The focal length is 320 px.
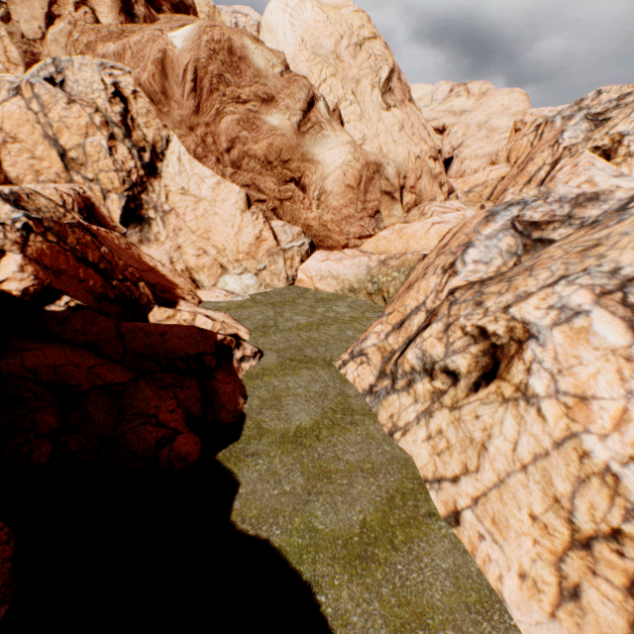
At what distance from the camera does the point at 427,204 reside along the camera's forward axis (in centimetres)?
2475

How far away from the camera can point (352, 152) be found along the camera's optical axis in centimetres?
2061

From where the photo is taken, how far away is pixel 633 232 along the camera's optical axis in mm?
6129

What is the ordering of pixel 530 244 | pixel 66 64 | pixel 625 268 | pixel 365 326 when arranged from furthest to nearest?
1. pixel 66 64
2. pixel 365 326
3. pixel 530 244
4. pixel 625 268

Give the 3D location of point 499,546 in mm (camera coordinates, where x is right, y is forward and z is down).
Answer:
(3475, 6027, 4360)

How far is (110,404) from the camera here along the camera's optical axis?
7.90 m

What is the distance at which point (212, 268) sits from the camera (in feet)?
60.5

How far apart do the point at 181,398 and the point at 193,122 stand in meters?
17.4

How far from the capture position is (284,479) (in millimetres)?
7352

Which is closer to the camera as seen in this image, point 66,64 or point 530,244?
point 530,244

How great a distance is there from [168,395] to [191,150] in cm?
1692

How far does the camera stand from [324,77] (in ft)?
82.1

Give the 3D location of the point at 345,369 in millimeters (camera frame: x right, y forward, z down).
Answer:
(1043, 11711, 1921)

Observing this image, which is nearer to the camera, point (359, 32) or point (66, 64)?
point (66, 64)

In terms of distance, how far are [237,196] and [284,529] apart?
736 inches

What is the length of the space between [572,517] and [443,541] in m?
2.44

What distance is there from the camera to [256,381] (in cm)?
1064

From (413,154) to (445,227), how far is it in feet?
31.1

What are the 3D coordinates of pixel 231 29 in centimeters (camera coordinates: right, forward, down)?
(-489, 1809, -1643)

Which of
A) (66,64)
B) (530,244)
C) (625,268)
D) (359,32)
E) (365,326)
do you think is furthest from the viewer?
(359,32)

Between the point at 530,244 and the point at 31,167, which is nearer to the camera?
the point at 530,244

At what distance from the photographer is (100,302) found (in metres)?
11.0

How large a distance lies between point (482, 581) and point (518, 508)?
4.86 feet
